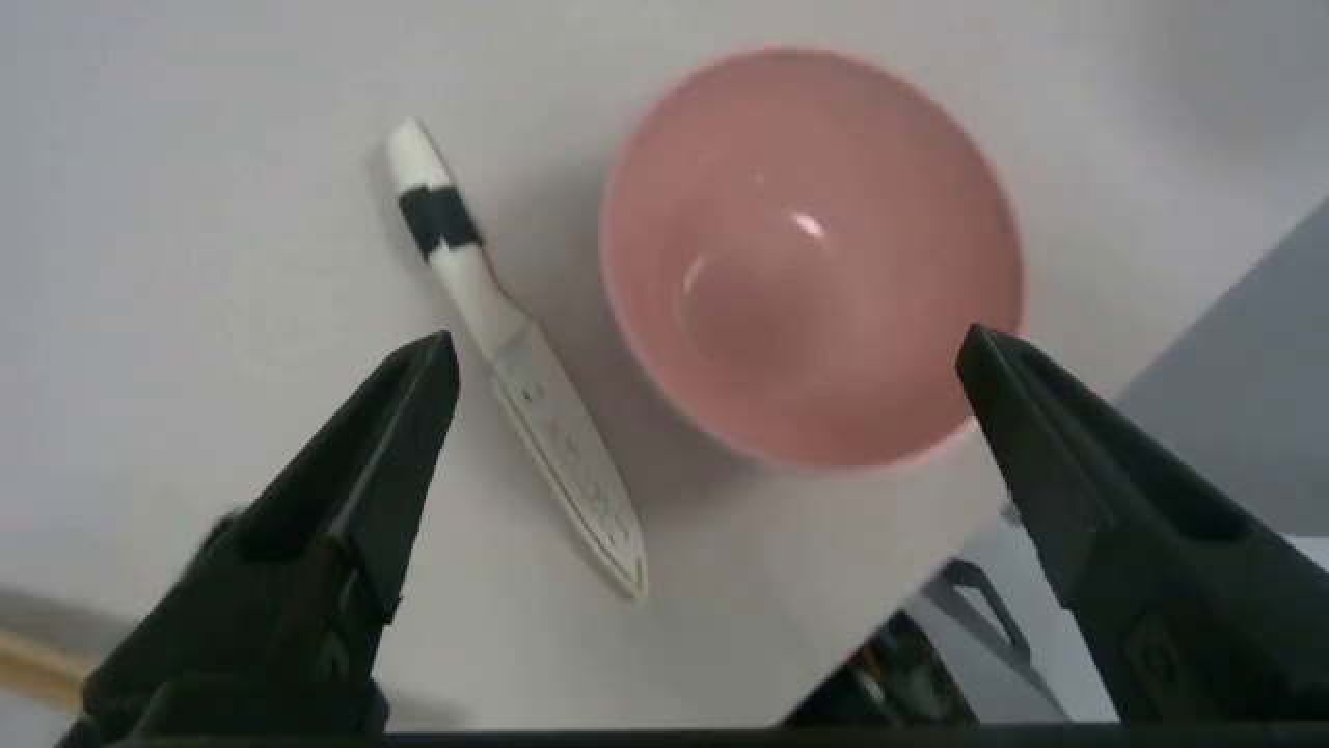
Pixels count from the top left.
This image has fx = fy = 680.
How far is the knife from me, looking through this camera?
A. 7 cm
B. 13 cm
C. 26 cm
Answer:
C
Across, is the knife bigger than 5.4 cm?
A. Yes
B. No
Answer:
B
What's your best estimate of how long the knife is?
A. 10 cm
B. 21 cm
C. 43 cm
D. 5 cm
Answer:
B
